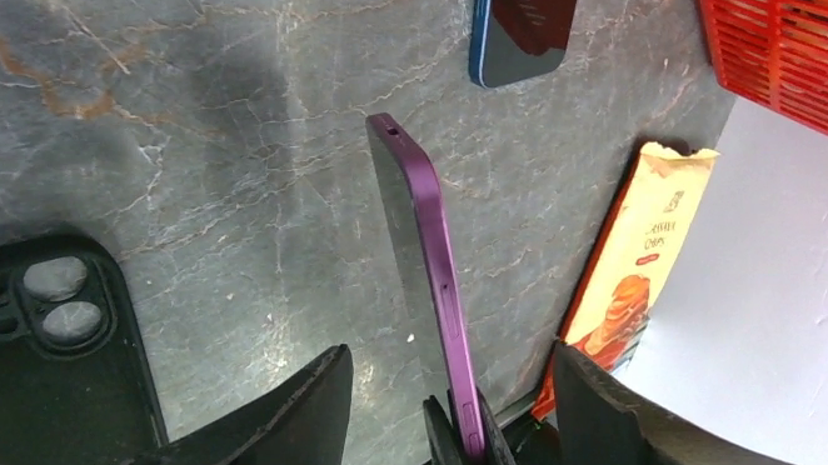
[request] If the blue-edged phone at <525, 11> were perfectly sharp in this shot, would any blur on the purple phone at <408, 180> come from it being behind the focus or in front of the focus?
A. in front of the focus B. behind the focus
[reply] A
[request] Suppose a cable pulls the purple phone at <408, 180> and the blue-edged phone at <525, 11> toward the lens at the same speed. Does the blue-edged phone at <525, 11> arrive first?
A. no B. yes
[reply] A
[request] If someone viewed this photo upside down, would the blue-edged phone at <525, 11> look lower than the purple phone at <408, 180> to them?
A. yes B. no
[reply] A
